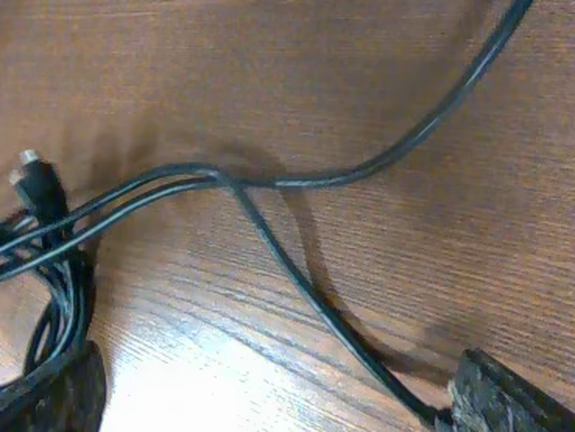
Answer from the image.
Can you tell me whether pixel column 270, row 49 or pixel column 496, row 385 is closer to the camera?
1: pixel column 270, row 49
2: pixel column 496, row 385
2
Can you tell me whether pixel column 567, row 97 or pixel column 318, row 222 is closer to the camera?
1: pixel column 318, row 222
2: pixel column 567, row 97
2
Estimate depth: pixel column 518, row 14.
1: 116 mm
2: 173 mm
2
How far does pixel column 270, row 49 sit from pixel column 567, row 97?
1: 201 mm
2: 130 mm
2
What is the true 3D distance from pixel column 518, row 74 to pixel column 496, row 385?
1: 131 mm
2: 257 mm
1
